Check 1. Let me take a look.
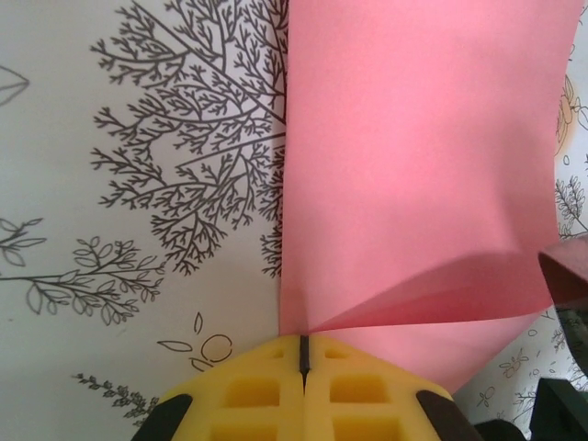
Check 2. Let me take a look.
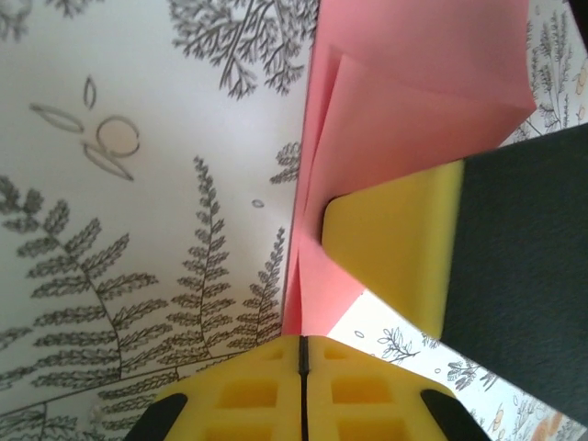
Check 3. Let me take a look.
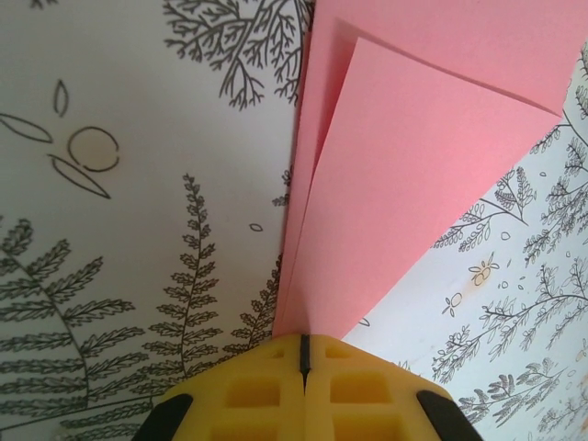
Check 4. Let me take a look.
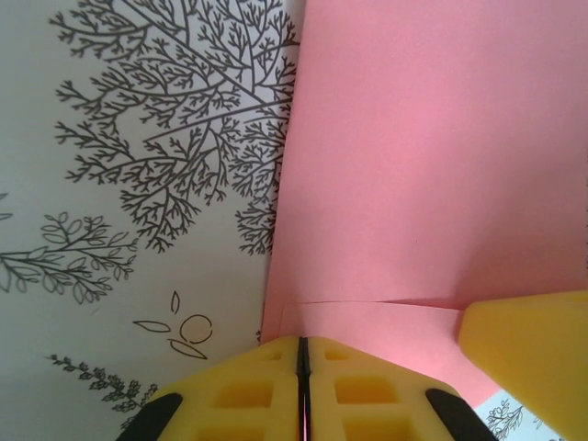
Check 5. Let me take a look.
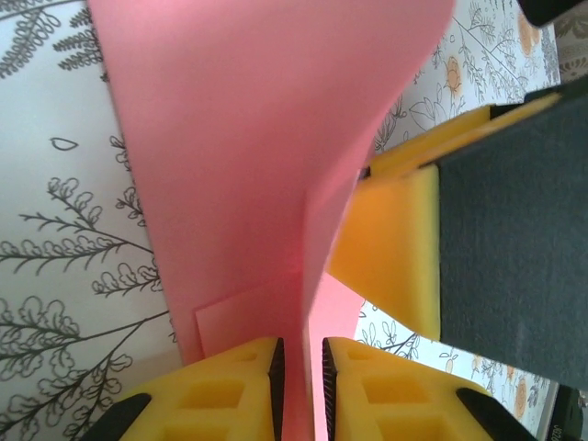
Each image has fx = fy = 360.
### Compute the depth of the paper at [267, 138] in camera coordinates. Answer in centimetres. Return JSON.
{"value_cm": 10.0}

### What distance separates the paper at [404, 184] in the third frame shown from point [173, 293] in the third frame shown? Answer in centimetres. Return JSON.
{"value_cm": 6.4}

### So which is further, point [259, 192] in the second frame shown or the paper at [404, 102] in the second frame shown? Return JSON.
{"value": "paper at [404, 102] in the second frame shown"}

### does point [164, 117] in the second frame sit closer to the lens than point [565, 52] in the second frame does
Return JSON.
{"value": true}

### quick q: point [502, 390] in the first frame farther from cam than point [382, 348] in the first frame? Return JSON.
{"value": true}

